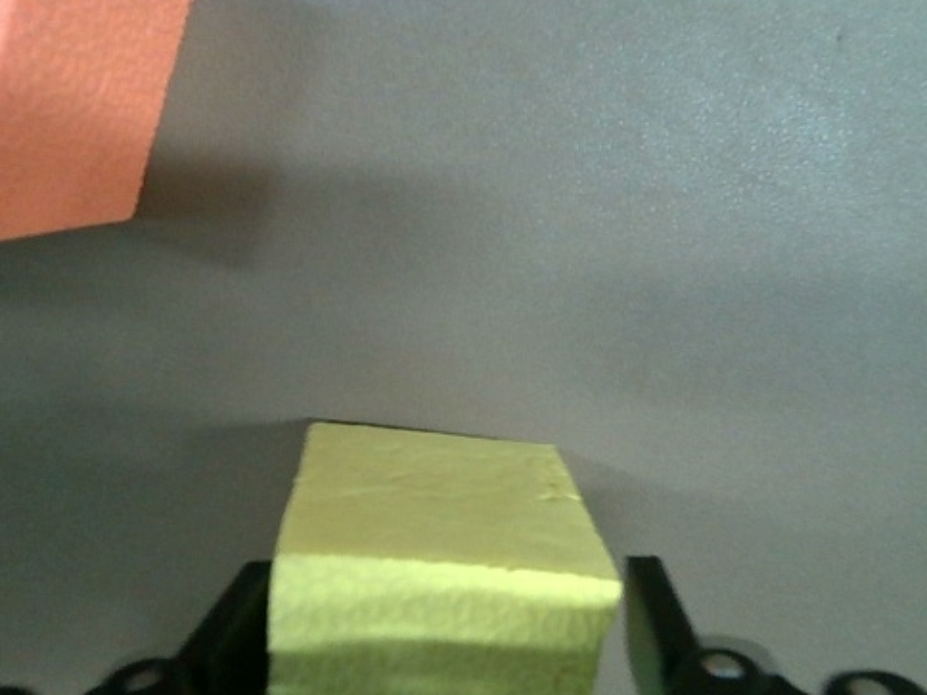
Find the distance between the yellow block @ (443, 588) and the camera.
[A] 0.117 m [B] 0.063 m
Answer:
A
